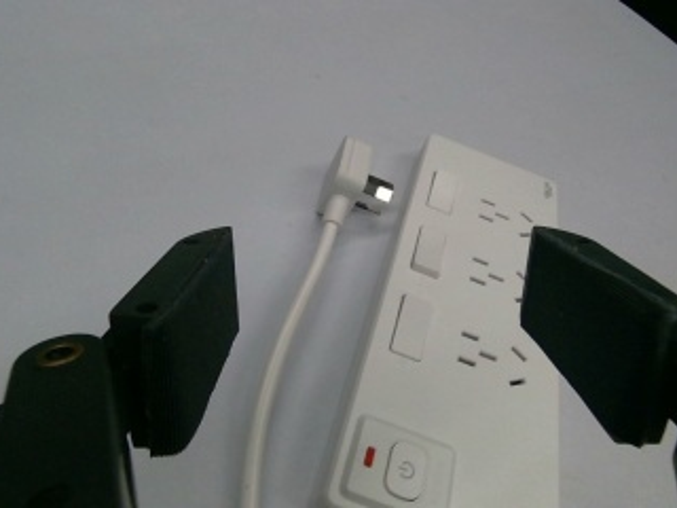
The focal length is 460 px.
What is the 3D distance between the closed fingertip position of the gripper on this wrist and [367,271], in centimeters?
12.9

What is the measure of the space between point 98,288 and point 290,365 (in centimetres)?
9.0

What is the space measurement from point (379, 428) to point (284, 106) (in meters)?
0.212

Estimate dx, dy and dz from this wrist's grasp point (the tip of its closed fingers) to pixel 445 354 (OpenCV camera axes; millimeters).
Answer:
(32, 40, 81)

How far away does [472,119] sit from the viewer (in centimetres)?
33.8

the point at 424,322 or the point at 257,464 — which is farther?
the point at 424,322

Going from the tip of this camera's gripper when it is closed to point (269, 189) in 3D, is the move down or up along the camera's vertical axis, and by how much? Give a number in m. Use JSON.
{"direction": "up", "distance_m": 0.038}

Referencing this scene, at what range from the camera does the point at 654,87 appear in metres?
0.449

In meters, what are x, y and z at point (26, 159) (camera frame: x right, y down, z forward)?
(-0.153, -0.046, 0.229)

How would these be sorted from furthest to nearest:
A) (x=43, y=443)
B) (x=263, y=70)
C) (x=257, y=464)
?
(x=263, y=70), (x=257, y=464), (x=43, y=443)

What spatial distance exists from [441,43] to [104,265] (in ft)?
1.066

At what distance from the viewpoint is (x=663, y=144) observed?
388mm

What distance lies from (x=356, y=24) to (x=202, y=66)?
145mm

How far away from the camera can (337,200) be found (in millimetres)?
232

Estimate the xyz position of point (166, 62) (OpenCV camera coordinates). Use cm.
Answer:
(-10.9, -12.1, 29.3)

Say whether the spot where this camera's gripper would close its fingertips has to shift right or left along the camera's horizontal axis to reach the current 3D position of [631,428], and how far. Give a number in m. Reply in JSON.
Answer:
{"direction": "right", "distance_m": 0.037}

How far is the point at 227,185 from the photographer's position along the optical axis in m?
0.252

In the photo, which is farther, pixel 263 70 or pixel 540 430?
pixel 263 70

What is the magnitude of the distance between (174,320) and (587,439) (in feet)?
0.703

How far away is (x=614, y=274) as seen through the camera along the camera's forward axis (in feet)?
0.263

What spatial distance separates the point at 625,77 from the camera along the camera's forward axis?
447 mm

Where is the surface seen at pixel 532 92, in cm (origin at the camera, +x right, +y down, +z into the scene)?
(16.4, -13.7, 38.3)

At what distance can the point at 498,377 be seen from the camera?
19.2 cm

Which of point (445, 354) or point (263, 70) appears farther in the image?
point (263, 70)

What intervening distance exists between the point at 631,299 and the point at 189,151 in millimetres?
235

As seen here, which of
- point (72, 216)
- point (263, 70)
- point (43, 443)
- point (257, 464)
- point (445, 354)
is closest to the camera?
point (43, 443)

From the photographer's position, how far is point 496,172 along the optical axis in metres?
0.269
